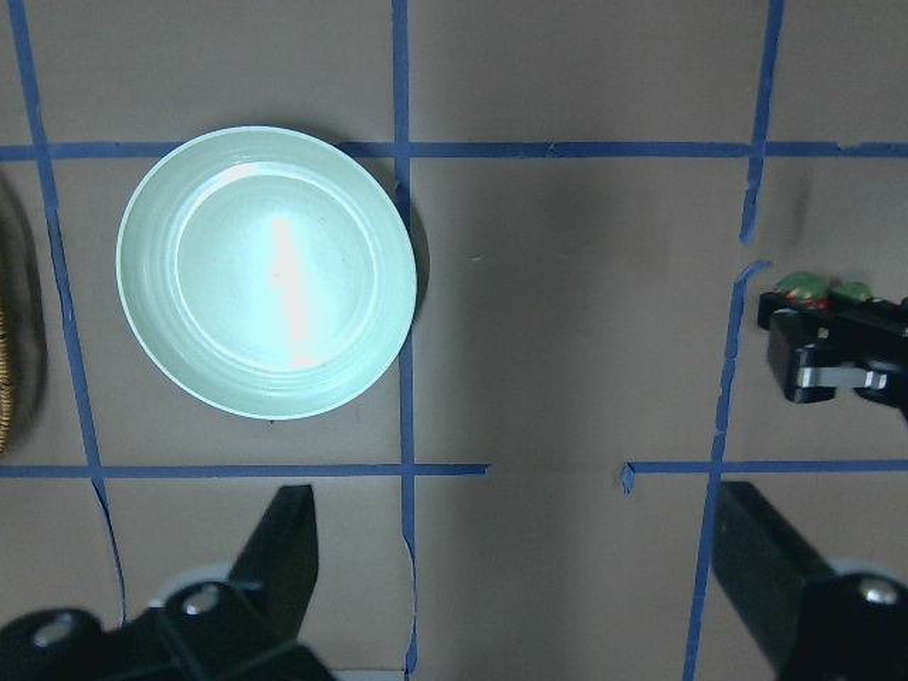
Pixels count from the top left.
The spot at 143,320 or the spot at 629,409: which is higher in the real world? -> The spot at 143,320
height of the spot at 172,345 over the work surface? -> ~0.8 in
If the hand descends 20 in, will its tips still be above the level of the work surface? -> No
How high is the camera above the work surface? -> ~18.1 in
